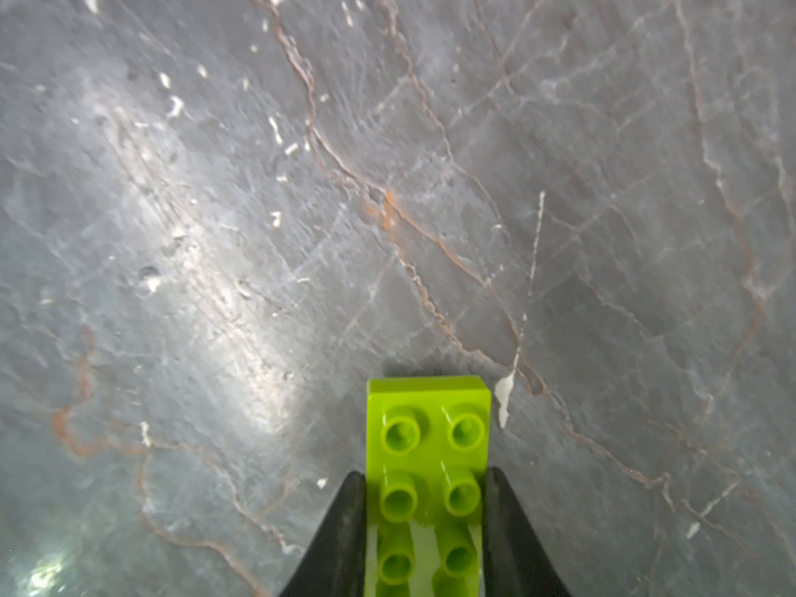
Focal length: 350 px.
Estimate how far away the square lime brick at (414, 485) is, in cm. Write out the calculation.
Actual size ≈ 2.9 cm
Opposite edges: (367, 485), (483, 487)
Size in the image = √((483 − 367)² + (487 − 485)²) = 116 px
Distance = focal length × actual size / size in the image = 350 × 2.9 / 116 = 8.8 cm
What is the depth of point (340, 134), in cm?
9.5
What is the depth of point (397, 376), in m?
0.104
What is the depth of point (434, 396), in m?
0.089
